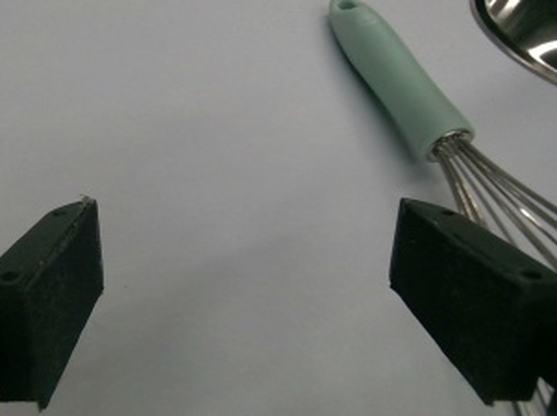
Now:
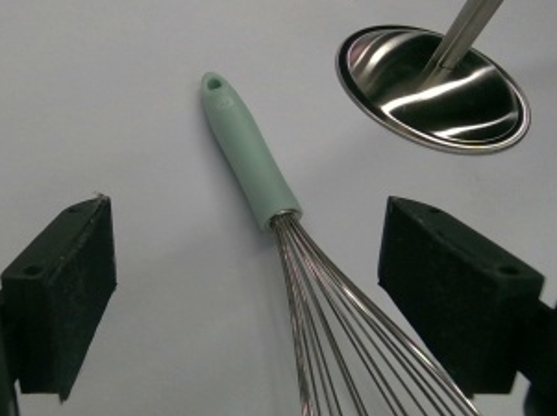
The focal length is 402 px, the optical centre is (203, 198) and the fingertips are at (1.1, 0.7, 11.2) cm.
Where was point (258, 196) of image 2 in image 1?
[415, 120]
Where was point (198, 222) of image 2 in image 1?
[330, 154]
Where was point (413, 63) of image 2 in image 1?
out of view
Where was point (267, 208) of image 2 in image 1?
[429, 131]
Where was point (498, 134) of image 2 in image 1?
out of view
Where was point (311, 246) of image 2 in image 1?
[490, 167]
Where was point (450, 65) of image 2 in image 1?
out of view
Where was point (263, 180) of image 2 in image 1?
[420, 102]
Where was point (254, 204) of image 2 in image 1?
[408, 129]
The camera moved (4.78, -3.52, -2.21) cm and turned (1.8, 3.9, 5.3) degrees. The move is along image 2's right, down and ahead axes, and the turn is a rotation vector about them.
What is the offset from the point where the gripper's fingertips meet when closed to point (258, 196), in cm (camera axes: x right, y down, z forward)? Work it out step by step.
Same point in image 1: (415, 120)
Lens distortion: small
Corrected for the turn = (415, 120) rotated by (-1.8, -3.9, -5.3) degrees = (373, 118)
Parallax in x = 373 - 258 = 115 px
Pixels from centre = 373 - 203 = 170 px
Depth = (focal length * move right - pixels from centre * move ahead) / parallax = (402 * 4.78 - 170 * (-2.21)) / 115 = (1921.56 - (-375.7)) / 115 = 2297.26 / 115 = 20.0 cm
Right of the camera = (x - centre x) * depth / focal length = (258 - 203) * 20.0 / 402 = 2.7 cm
Down from the camera = (y - centre y) * depth / focal length = (196 - 198) * 20.0 / 402 = -0.1 cm
From the fingertips = (right, down, depth) - fingertips = (2.7, -0.1, 20.0) - (1.1, 0.7, 11.2) = (1.6, -0.8, 8.8) cm
Between the fingers? no
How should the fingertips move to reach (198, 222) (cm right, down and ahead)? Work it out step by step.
Same point in image 1: (330, 154)
Lens distortion: small
Corrected for the turn = (330, 154) rotated by (-1.8, -3.9, -5.3) degrees = (296, 157)
Parallax in x = 296 - 198 = 98 px
Pixels from centre = 296 - 203 = 93 px
Depth = (focal length * move right - pixels from centre * move ahead) / parallax = (402 * 4.78 - 93 * (-2.21)) / 98 = (1921.56 - (-205.53)) / 98 = 2127.09 / 98 = 21.7 cm
Right of the camera = (x - centre x) * depth / focal length = (198 - 203) * 21.7 / 402 = -0.3 cm
Down from the camera = (y - centre y) * depth / focal length = (222 - 198) * 21.7 / 402 = 1.3 cm
From the fingertips = (right, down, depth) - fingertips = (-0.3, 1.3, 21.7) - (1.1, 0.7, 11.2) = (-1.4, 0.6, 10.5) cm
Between the fingers? no
